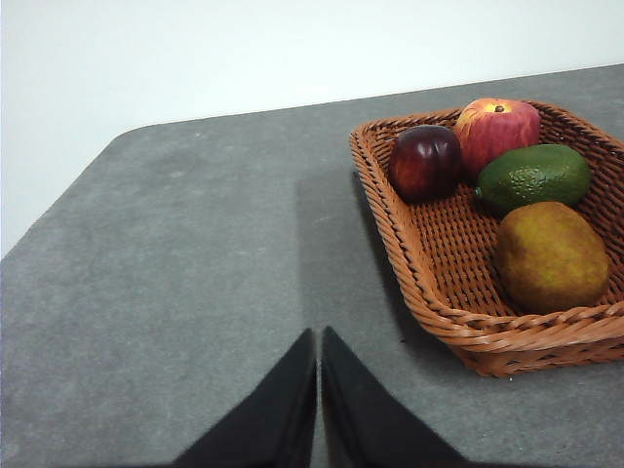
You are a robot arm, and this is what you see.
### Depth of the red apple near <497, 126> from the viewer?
35.6 centimeters

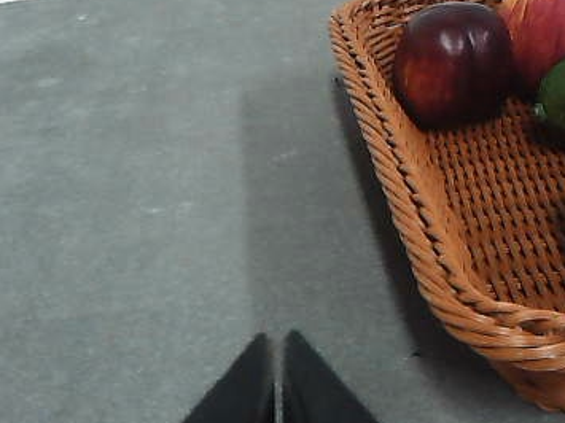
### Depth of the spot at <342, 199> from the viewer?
36.1 centimeters

